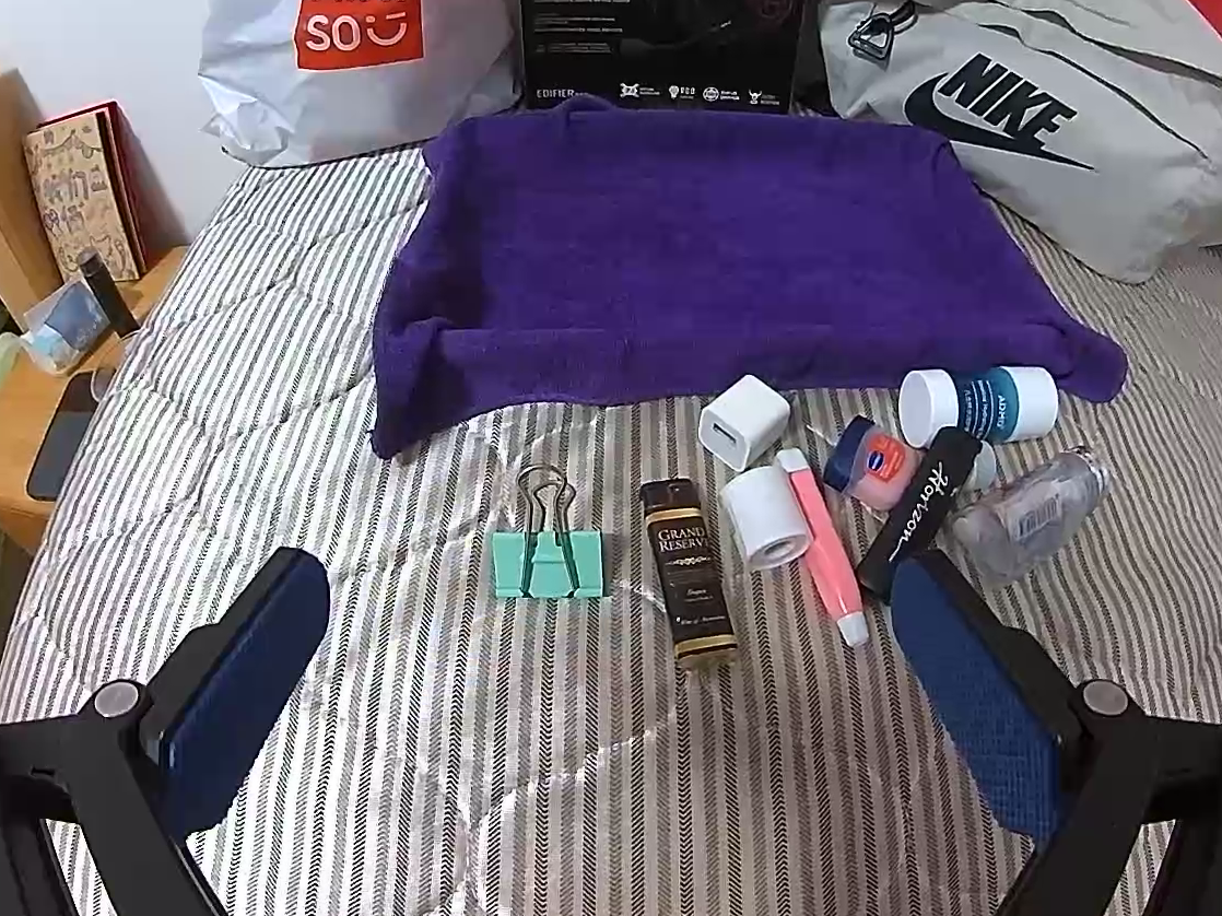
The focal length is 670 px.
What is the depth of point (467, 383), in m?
0.291
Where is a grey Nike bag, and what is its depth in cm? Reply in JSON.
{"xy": [1060, 94], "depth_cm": 33.8}
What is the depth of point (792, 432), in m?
0.293
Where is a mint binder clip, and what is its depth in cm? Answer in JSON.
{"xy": [549, 555], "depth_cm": 24.1}
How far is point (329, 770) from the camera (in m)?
0.191
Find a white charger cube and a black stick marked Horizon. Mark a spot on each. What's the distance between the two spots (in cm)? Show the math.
White charger cube: pixel (743, 422), depth ~ 26.8 cm
Black stick marked Horizon: pixel (915, 517), depth ~ 24.1 cm
Offset across the image ~ 7.5 cm
Depth offset = 26.8 - 24.1 = 2.7 cm
Total distance = sqrt(offset across the image**2 + depth offset**2) = sqrt(7.5**2 + 2.7**2) = 8.0 cm
